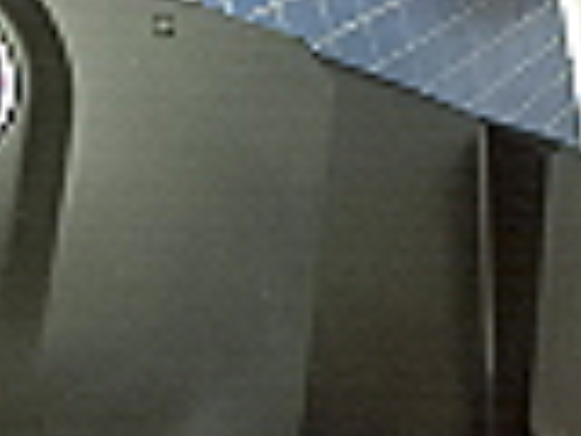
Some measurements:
- Which is the far one, the spot at pixel [475, 98] or the spot at pixel [330, 359]?
- the spot at pixel [475, 98]
- Out of the spot at pixel [47, 410] and the spot at pixel [272, 148], which one is the farther away?
- the spot at pixel [272, 148]
- How much depth separates the spot at pixel [214, 432] from the spot at pixel [475, 366] in meters?
- 0.165 m
- How far is the spot at pixel [439, 214] from me, looking through this camera in meters?
- 0.423 m
